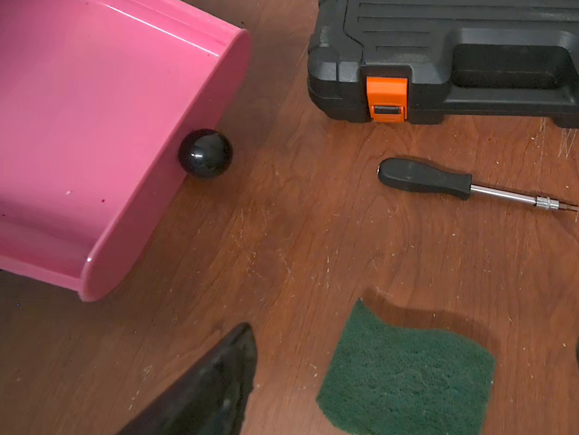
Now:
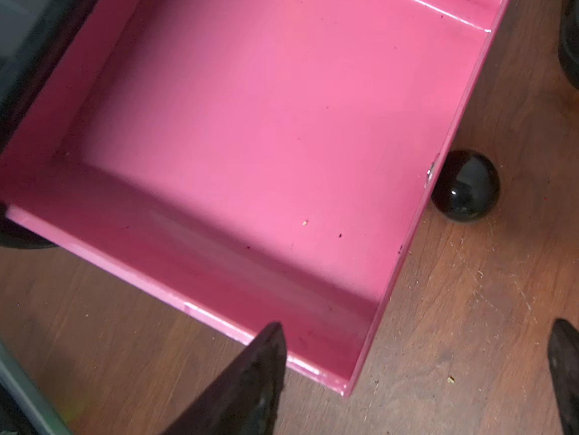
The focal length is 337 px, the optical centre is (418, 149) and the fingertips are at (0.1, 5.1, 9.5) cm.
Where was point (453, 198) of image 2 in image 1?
[193, 159]
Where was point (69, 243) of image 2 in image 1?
out of view
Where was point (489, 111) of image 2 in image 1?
[272, 135]
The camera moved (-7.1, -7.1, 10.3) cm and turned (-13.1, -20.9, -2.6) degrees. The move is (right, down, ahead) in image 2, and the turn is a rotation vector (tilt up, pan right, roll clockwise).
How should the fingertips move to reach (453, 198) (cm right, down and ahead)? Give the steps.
In image 1: (193, 159)
Lens distortion: small
Without the rotation = (193, 159) rotated by (13.1, 20.9, 2.6) degrees = (340, 78)
Disparity in y = 78 - 198 = -120 px
Pixels from centre = 78 - 149 = -71 px
Depth = (focal length · move down - pixels from centre · move ahead) / disparity = (337 · (-7.1) - (-71) · 10.3) / (-120) = (-2392.7 - (-731.3)) / (-120) = -1661.4 / (-120) = 13.8 cm
Right of the camera = (x - centre x) · depth / focal length = (453 - 418) · 13.8 / 337 = 1.4 cm
Down from the camera = (y - centre y) · depth / focal length = (198 - 149) · 13.8 / 337 = 2.0 cm
From the fingertips = (right, down, depth) - fingertips = (1.4, 2.0, 13.8) - (0.1, 5.1, 9.5) = (1.3, -3.1, 4.3) cm
Would the fingertips close on that exact spot? no
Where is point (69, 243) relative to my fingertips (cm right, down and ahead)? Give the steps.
In image 1: out of view, so can't triangulate
Estimated depth ≈ 13.2 cm
Right of the camera ≈ -13.7 cm
Down from the camera ≈ 3.4 cm
From the fingertips = (right, down, depth) - fingertips = (-13.7, 3.4, 13.2) - (0.1, 5.1, 9.5) = (-13.8, -1.7, 3.7) cm
Would the fingertips close on that exact spot? no
